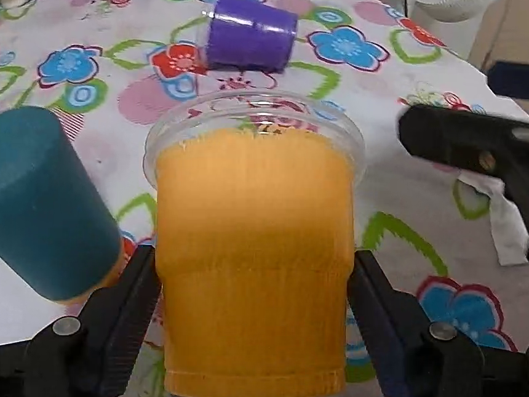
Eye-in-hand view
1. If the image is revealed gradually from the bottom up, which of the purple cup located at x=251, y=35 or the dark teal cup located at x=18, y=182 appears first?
the dark teal cup
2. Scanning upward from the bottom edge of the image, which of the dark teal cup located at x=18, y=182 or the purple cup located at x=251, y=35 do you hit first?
the dark teal cup
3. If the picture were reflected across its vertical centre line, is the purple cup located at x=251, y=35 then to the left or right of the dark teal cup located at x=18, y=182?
left
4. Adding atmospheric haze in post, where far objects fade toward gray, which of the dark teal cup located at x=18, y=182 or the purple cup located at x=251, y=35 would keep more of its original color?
the dark teal cup
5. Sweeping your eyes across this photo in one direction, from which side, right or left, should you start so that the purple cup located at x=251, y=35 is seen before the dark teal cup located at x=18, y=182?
right
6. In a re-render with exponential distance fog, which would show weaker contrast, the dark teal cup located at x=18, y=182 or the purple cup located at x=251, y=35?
the purple cup
